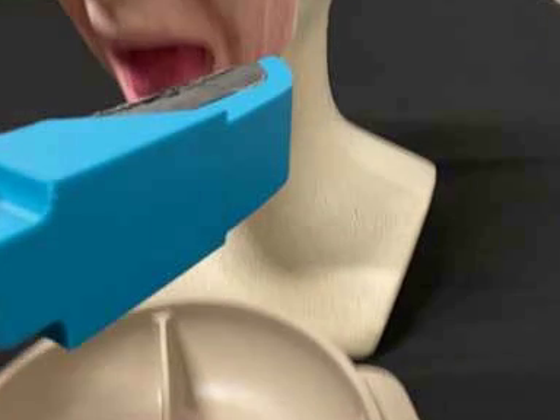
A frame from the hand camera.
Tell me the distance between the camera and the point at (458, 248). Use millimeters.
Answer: 411
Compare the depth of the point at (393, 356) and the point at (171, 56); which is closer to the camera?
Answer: point at (171, 56)
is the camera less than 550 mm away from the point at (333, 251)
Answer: Yes.
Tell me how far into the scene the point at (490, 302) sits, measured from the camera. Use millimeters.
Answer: 372
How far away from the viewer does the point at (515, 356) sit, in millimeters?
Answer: 340
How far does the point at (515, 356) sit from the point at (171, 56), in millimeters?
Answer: 238
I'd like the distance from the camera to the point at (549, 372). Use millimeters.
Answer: 331
